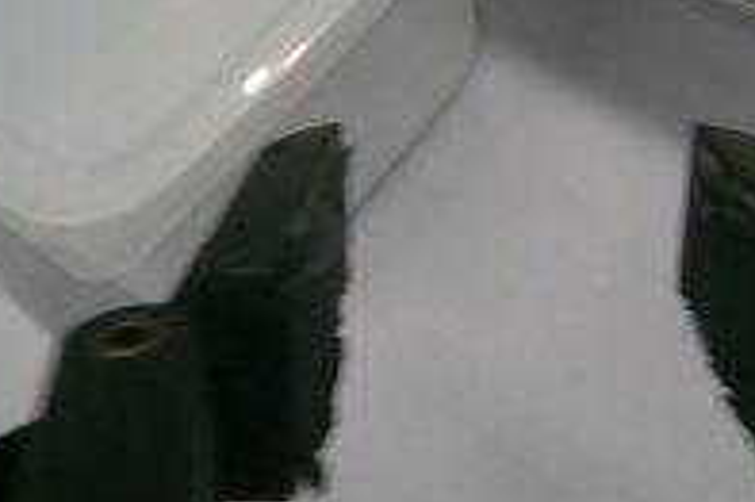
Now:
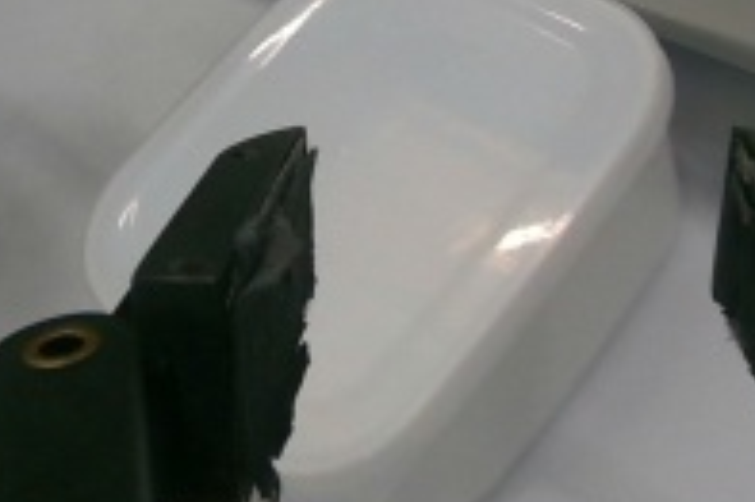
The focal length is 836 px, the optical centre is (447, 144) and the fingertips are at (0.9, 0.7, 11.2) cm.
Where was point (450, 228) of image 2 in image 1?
[207, 41]
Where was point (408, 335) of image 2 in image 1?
[170, 116]
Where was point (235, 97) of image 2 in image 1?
out of view
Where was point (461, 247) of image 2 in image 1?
[218, 57]
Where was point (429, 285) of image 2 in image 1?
[195, 76]
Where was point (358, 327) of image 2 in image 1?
[120, 115]
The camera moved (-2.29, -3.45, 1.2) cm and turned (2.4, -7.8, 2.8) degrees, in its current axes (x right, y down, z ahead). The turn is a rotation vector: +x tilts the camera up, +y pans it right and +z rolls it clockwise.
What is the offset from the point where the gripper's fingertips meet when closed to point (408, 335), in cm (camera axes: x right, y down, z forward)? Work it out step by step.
Same point in image 1: (170, 116)
Lens distortion: small
Without the rotation = (170, 116) rotated by (-2.4, 7.8, -2.8) degrees = (291, 162)
Shift in y = 162 - 335 = -173 px
Pixels from centre = 162 - 144 = 18 px
Depth = (focal length × move down - pixels from centre × move ahead) / shift = (836 × (-3.45) - 18 × 1.2) / (-173) = (-2884.2 - 21.6) / (-173) = -2905.8 / (-173) = 16.8 cm
Right of the camera = (x - centre x) × depth / focal length = (408 - 447) × 16.8 / 836 = -0.8 cm
Down from the camera = (y - centre y) × depth / focal length = (335 - 144) × 16.8 / 836 = 3.8 cm
From the fingertips = (right, down, depth) - fingertips = (-0.8, 3.8, 16.8) - (0.9, 0.7, 11.2) = (-1.7, 3.1, 5.6) cm
Between the fingers? no
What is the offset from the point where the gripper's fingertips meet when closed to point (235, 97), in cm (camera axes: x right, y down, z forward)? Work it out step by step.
Same point in image 1: out of view, so can't triangulate
Depth ≈ 21.5 cm
Right of the camera = (x - centre x) × depth / focal length = (235 - 447) × 21.5 / 836 = -5.5 cm
Down from the camera = (y - centre y) × depth / focal length = (97 - 144) × 21.5 / 836 = -1.2 cm
From the fingertips = (right, down, depth) - fingertips = (-5.5, -1.2, 21.5) - (0.9, 0.7, 11.2) = (-6.4, -1.9, 10.3) cm
Between the fingers? no
